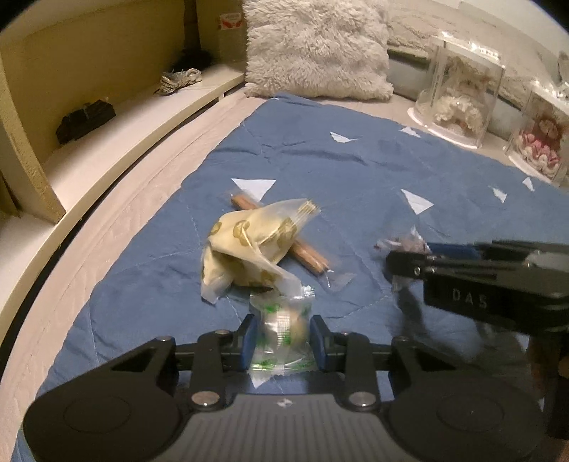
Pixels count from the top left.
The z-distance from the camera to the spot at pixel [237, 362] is 97 mm.
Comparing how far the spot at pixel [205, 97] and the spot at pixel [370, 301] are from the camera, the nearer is the spot at pixel [370, 301].
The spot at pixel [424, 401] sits 54 mm from the camera.
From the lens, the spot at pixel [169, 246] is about 203 mm away.
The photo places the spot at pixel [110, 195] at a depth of 254 mm.
